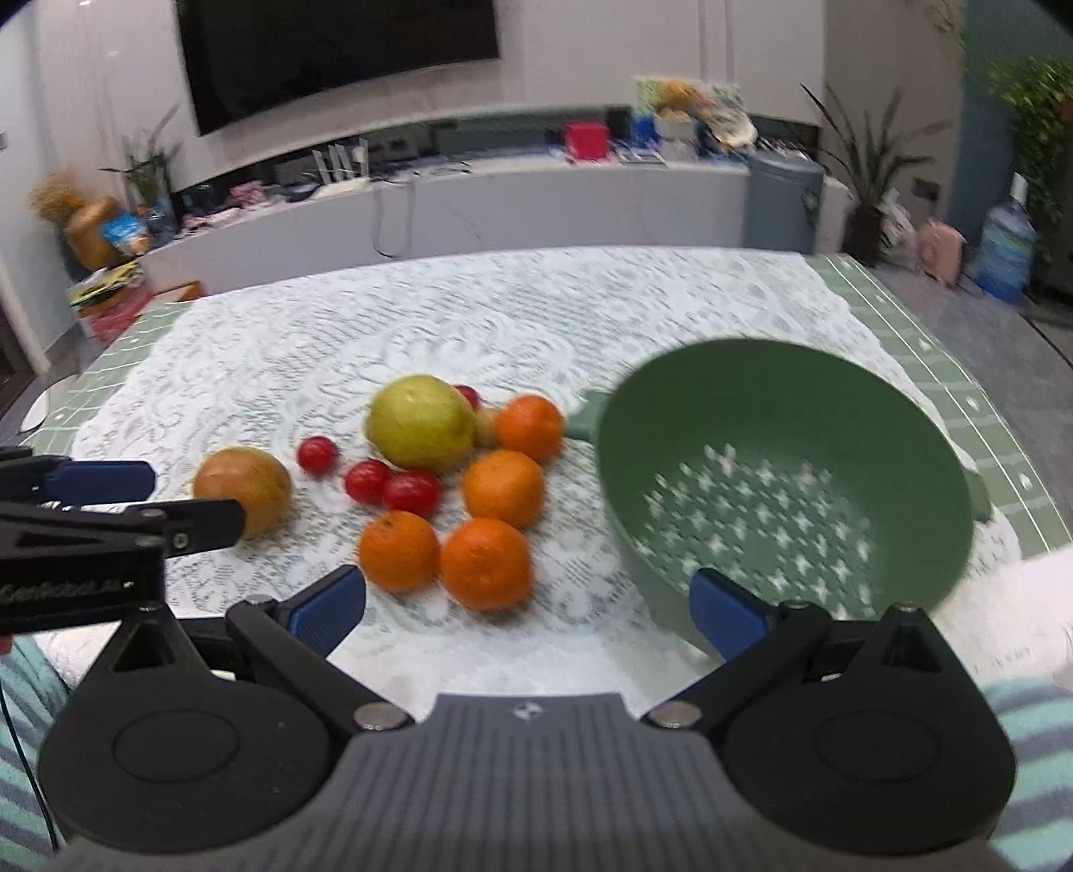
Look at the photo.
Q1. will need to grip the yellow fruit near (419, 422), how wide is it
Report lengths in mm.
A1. roughly 68 millimeters

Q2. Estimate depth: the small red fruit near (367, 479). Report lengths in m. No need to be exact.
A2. Roughly 0.30 meters.

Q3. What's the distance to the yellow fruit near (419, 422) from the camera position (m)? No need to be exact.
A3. The camera is 0.29 meters from the yellow fruit near (419, 422).

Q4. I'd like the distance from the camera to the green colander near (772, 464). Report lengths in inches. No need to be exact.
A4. Estimated at 12 inches.

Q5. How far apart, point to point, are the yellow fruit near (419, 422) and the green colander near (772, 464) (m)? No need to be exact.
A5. ~0.23 meters

